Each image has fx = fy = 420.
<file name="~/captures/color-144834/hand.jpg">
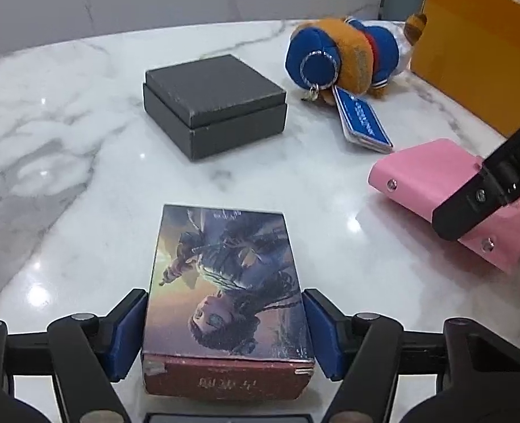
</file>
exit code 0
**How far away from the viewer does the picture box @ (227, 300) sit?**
13.3 cm

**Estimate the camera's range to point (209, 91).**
25.8 cm

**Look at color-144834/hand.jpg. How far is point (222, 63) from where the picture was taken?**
29.2 cm

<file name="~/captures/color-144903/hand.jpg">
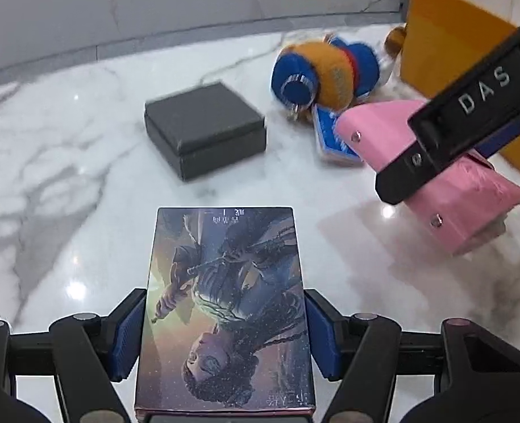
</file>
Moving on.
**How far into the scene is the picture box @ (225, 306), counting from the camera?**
13.0 cm

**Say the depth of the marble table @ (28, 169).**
31.5 cm

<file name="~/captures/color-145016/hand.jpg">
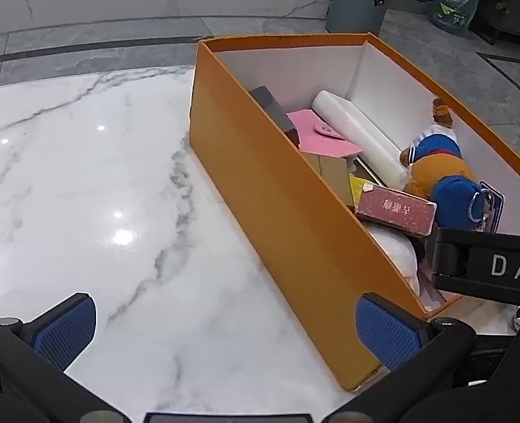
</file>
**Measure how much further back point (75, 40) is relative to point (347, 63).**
87.1 cm

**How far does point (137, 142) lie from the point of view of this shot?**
40.4 cm

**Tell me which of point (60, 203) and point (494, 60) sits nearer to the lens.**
Point (60, 203)

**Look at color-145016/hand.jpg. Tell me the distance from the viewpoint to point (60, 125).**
40.2 cm

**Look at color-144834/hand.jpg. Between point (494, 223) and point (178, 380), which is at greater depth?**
Point (494, 223)

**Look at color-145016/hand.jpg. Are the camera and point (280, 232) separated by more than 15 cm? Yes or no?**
Yes

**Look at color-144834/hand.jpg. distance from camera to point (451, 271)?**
21.2 cm

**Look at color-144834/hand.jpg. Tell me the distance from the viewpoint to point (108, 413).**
6.2 cm

